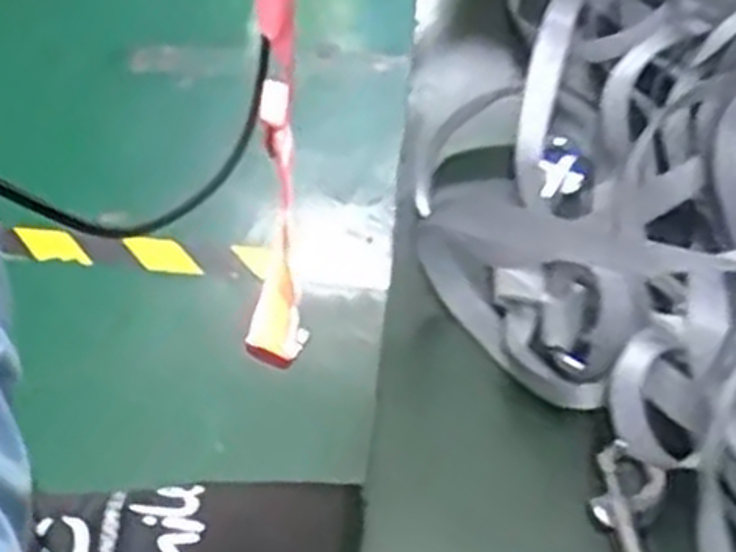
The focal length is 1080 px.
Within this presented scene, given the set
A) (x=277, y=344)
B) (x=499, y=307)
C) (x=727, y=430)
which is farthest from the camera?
(x=277, y=344)

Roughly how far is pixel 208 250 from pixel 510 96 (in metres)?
1.161

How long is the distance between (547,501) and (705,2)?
0.189 metres

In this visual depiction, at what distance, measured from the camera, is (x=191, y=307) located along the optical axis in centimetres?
140.2

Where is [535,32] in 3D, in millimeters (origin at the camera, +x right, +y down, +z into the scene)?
(58, -86, 394)

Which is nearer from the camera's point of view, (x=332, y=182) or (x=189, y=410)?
(x=189, y=410)

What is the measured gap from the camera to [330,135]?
1.776 m

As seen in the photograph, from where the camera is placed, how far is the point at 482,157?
1.196ft

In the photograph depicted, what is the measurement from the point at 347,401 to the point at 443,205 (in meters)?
1.009

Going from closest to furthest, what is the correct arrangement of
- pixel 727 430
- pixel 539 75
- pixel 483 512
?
pixel 727 430 → pixel 483 512 → pixel 539 75

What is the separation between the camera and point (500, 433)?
0.990 feet

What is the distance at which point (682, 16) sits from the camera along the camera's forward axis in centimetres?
39.0

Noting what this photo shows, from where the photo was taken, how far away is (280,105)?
0.645m

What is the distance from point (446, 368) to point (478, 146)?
0.293 feet

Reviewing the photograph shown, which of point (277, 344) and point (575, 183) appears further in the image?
point (277, 344)

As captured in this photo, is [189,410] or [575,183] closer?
[575,183]

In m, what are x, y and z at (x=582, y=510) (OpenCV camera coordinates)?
(0.054, 0.060, 0.287)

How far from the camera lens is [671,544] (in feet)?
0.898

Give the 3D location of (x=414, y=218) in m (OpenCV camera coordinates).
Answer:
(0.014, -0.018, 0.336)

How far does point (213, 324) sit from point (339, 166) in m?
0.431

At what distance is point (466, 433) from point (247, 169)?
129.7 centimetres

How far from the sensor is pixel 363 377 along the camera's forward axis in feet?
4.349

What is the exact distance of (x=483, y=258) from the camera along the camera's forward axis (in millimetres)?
326
